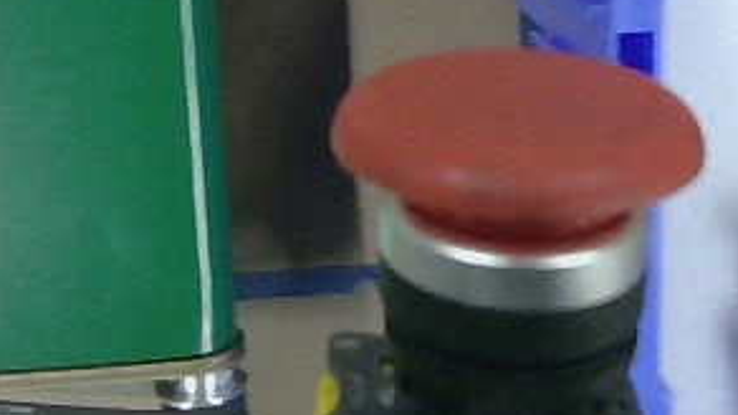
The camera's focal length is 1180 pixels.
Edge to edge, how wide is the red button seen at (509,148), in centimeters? ~4.3 centimeters
